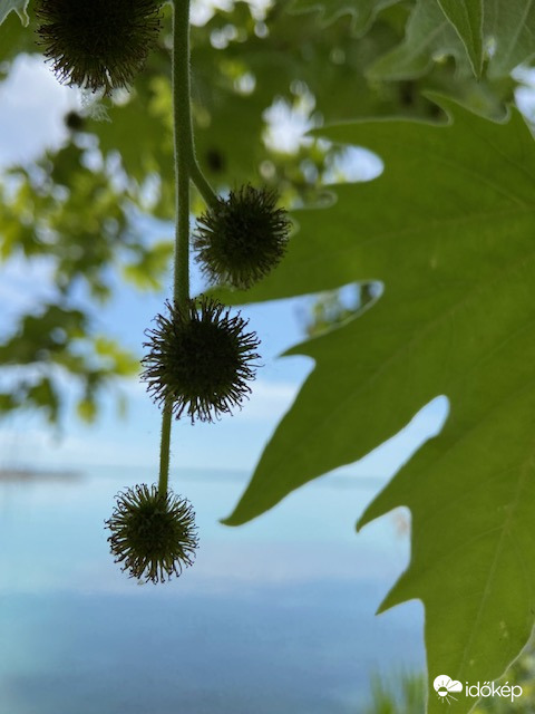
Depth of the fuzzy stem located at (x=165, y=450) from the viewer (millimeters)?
I'd estimate 345 mm.
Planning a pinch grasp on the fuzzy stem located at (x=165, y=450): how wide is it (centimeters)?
Probably around 0.2 cm.
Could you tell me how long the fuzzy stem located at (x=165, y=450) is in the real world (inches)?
Roughly 0.9 in at its longest.
